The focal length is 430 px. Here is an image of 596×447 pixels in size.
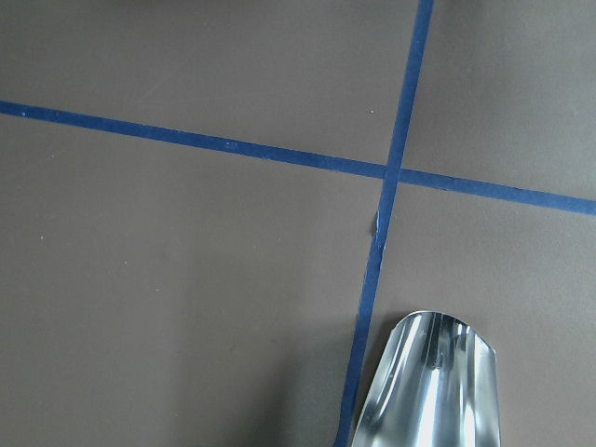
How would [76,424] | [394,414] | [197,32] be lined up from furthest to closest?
[76,424] > [197,32] > [394,414]

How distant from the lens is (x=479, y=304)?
0.307m

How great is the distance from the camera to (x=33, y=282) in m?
0.339

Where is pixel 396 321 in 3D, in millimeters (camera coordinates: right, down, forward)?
(71, 72, 313)

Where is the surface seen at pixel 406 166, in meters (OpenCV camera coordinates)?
(0.077, -0.040, 0.308)

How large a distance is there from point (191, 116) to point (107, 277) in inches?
5.51

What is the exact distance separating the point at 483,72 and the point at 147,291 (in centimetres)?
29.3

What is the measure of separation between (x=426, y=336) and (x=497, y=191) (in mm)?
113

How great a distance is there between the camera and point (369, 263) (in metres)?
0.313

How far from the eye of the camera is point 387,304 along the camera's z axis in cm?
31.3

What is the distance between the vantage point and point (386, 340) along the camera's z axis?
31.4cm

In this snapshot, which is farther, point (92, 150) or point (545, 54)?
point (92, 150)

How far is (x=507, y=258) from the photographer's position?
0.998ft

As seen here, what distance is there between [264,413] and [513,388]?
18.3cm

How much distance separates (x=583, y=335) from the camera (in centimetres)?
30.2

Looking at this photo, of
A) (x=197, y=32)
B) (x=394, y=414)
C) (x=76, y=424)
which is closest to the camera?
(x=394, y=414)

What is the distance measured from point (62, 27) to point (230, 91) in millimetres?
142

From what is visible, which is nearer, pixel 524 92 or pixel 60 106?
pixel 524 92

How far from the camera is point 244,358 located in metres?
0.325

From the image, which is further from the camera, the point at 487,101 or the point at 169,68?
the point at 169,68

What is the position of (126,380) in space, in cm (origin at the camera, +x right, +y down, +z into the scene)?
(-13.5, 12.3, 33.5)

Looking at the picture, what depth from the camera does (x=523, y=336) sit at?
306 mm

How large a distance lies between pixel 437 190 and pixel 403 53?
0.328ft
